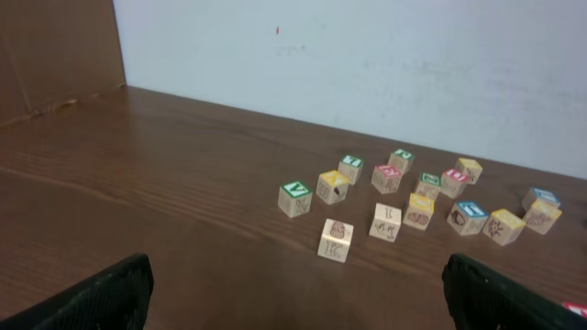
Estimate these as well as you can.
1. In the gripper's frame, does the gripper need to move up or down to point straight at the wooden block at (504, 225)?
down
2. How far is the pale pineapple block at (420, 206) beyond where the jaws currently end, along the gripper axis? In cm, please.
~23.7 centimetres
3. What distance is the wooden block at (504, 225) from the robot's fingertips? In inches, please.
~14.6 inches
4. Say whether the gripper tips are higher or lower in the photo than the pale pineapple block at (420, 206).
lower
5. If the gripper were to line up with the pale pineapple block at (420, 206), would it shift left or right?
right
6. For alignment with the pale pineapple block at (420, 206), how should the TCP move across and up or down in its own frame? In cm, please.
15.4 centimetres to the right; 13.5 centimetres down
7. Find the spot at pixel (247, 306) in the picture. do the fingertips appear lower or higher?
higher
